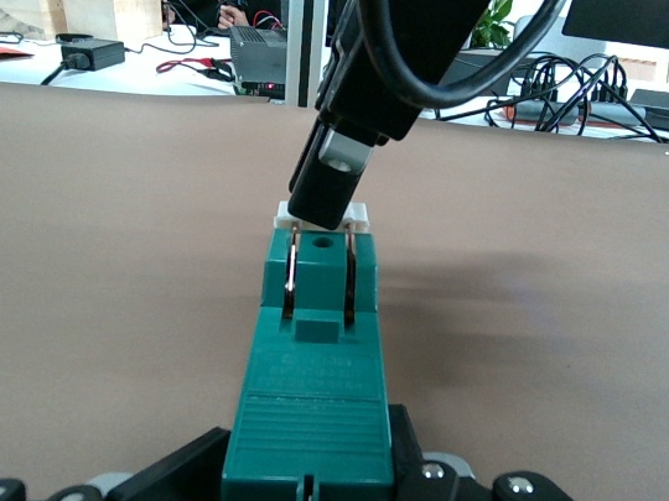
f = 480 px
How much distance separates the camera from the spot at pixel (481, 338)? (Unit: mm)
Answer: 217mm, roughly.
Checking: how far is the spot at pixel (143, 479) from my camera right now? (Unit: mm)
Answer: About 114mm from the camera.
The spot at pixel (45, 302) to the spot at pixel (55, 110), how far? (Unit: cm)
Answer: 33.4cm or so.
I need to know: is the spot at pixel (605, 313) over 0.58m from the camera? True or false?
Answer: false
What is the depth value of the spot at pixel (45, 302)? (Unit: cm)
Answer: I'd say 21.2cm.
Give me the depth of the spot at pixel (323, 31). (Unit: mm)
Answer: Close to 502mm.
